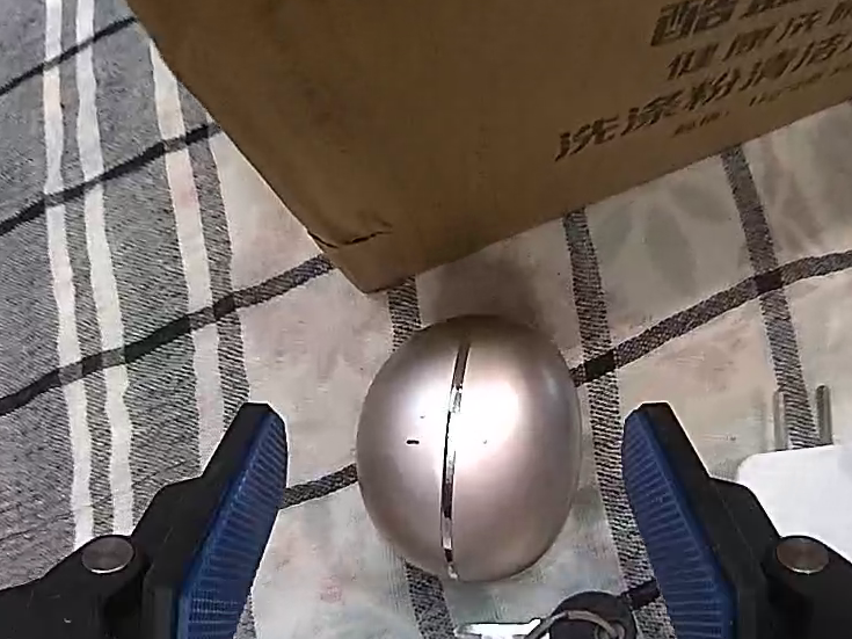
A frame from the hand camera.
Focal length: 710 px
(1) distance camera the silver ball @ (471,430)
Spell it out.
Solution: One hundred forty-nine millimetres.
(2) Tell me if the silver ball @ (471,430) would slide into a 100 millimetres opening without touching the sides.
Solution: Yes.
